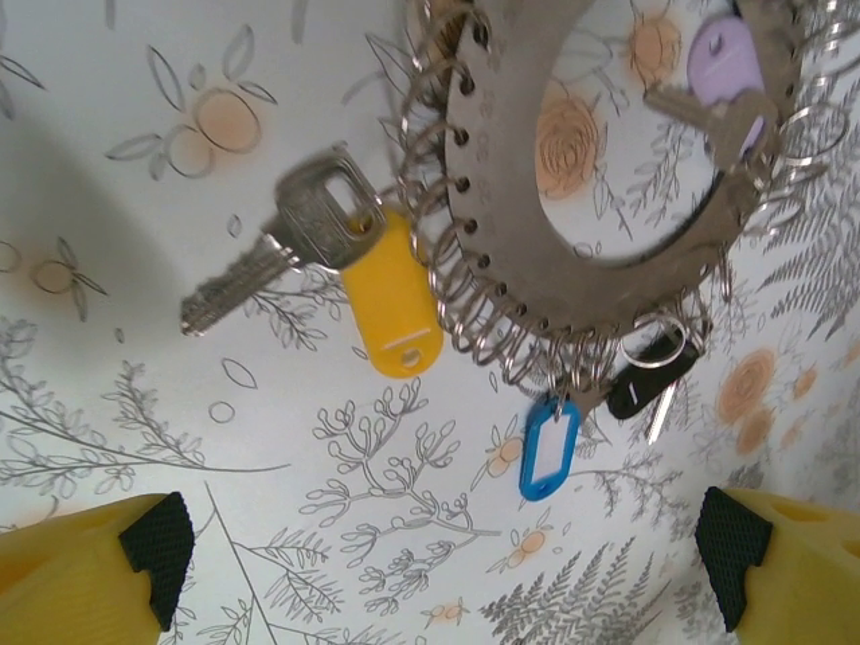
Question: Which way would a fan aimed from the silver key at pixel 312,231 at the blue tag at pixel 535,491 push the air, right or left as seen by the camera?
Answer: right

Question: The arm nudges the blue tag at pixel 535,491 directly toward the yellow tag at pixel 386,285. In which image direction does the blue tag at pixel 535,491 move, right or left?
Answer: left

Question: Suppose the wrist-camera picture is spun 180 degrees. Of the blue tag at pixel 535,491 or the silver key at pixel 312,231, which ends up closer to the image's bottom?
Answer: the silver key

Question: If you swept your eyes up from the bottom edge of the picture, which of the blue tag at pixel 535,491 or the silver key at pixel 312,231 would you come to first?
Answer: the blue tag

